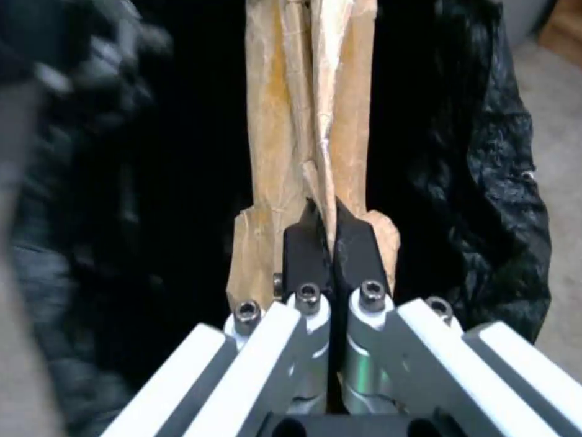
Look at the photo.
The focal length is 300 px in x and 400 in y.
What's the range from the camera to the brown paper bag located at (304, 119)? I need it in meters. It's about 0.129 meters away.
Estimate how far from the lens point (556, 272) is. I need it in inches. I'd say 20.4 inches.
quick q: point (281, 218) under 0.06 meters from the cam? no
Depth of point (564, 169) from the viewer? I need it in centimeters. Point (564, 169) sits about 65.3 centimeters away.
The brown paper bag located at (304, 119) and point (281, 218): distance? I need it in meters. ~0.037 meters
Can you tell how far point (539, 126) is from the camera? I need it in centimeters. Maybe 72.8 centimeters.
